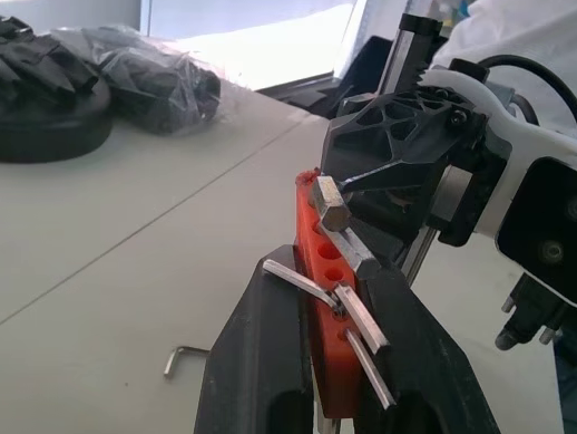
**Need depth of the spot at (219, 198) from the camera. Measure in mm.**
Estimated at 468 mm.

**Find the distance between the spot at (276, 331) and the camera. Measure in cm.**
6.4 cm from the camera.

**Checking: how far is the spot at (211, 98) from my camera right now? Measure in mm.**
The depth is 582 mm.

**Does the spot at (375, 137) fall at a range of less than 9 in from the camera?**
Yep.

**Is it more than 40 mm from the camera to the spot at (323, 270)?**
Yep.

